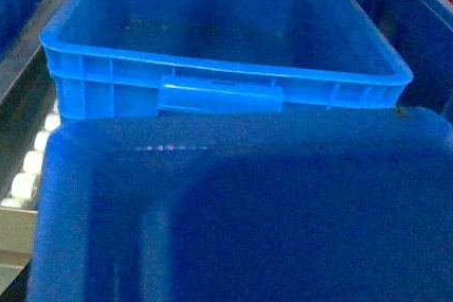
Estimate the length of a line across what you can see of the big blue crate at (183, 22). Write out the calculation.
Physical size ≈ 33.8 cm
Edges: (45, 27), (366, 16)
Size in pixels = √((366 − 45)² + (27 − 16)²) = 321 px
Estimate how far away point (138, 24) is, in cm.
77.1
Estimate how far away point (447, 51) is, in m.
0.49
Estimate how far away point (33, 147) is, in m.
0.51
